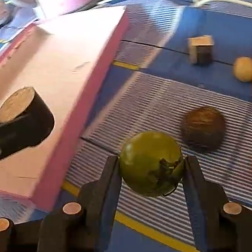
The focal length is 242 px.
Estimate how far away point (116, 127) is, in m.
0.227
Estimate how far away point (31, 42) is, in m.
0.383
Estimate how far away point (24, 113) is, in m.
0.135
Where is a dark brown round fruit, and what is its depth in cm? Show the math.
Location: (203, 128)
Opposite edges: (180, 126), (225, 131)
Size in the image = √((225 - 180)² + (131 - 126)²) = 45 px
Actual size ≈ 3.7 cm
Distance from the camera = focal length × actual size / size in the image = 242 × 3.7 / 45 = 19.9 cm
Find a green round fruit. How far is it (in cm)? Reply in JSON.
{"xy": [150, 162], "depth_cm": 10.4}
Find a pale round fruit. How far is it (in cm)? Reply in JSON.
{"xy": [245, 68], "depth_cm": 23.8}
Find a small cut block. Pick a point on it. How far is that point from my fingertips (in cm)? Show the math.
Where the fingertips would meet: at (152, 164), depth ≈ 12.9 cm
Small cut block: at (200, 49), depth ≈ 25.8 cm
Forward = object depth - fingertip depth = 25.8 - 12.9 = 12.9 cm
Right of the fingertips ≈ 5.4 cm
Down from the fingertips ≈ -9.0 cm
Total distance = √(forward² + right² + down²) = √(12.9² + 5.4² + (-9.0)²) = 16.6 cm
